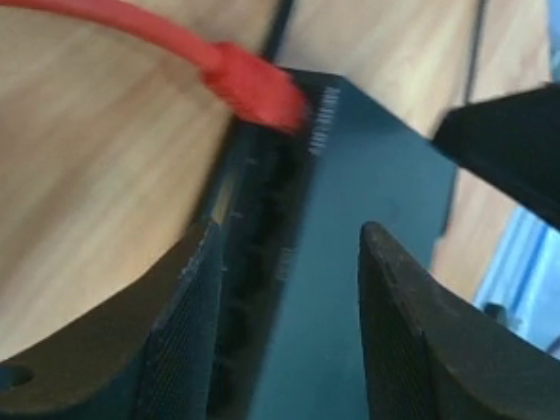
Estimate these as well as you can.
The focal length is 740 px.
Input: How much distance separates the camera from the spot at (195, 114), in metres?
Output: 0.181
Input: Check whether the distance from the camera to the spot at (313, 245) exceeds 0.1 m.
Output: yes
Input: I need to know: is the spot at (224, 165) nearer the camera than the spot at (0, 161) is?
Output: no
Input: How far is the spot at (239, 122) from where the picture was taken, in metres?
Output: 0.194
Input: Find the distance between the spot at (248, 402) and the camera. I need it in metres.
Output: 0.184
Input: How far does the spot at (76, 377) lie from the point of view of this shot, in metres?
Output: 0.074
